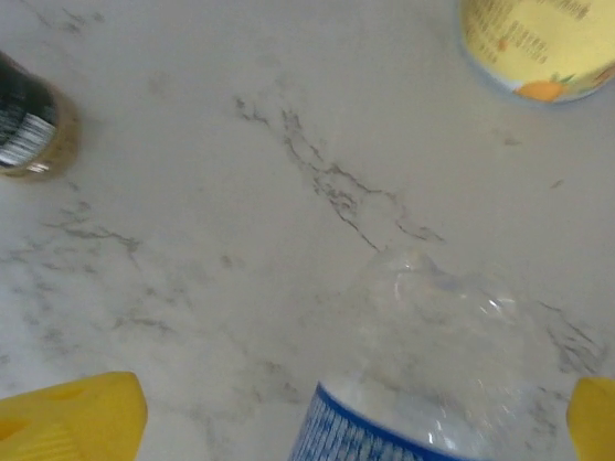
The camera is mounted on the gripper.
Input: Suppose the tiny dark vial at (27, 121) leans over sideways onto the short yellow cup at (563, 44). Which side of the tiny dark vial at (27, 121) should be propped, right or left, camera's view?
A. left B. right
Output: B
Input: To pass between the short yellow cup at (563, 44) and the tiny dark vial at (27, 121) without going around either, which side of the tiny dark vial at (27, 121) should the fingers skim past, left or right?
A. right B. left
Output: A
